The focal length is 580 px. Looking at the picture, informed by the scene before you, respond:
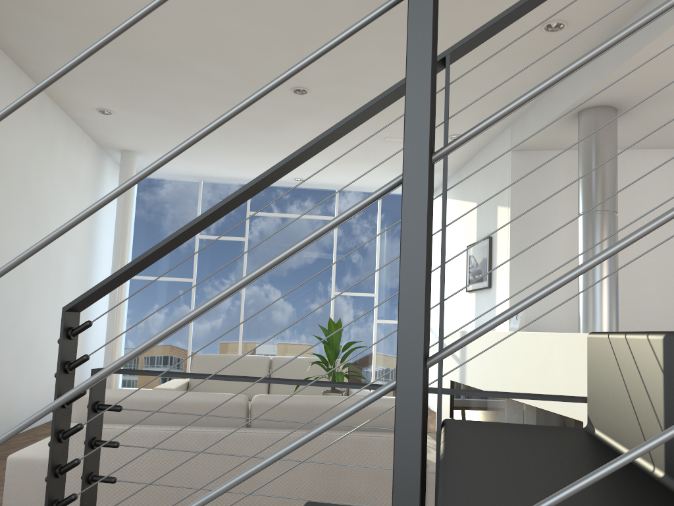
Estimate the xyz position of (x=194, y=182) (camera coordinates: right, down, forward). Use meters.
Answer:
(-1.61, -0.97, 6.60)

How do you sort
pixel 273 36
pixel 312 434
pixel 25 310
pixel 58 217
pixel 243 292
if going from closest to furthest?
pixel 312 434 < pixel 273 36 < pixel 25 310 < pixel 58 217 < pixel 243 292

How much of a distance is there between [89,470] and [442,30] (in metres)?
2.72

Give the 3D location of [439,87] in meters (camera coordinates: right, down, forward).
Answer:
(0.67, -1.18, 3.81)

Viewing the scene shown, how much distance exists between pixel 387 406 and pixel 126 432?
3.00 ft

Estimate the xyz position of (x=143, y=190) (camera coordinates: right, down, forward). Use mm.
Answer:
(-2172, -876, 6538)

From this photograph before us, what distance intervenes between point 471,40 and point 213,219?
59 cm

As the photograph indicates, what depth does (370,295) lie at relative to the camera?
21.8ft

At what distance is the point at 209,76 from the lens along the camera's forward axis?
378 centimetres

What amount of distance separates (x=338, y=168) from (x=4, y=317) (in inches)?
129

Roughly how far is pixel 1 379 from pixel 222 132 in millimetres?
2473

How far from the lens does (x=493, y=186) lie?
4.72 m

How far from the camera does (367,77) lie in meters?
3.69

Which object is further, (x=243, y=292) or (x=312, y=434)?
(x=243, y=292)

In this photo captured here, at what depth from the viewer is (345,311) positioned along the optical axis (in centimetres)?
663

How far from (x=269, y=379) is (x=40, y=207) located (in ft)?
12.1

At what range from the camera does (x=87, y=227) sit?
5.22 meters

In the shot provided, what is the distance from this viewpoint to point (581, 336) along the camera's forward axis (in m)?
2.63

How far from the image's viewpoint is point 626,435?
0.78 meters

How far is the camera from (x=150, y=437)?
2000 millimetres

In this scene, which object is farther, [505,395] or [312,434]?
[505,395]

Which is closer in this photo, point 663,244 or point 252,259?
point 663,244

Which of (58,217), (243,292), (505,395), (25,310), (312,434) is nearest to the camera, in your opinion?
(312,434)
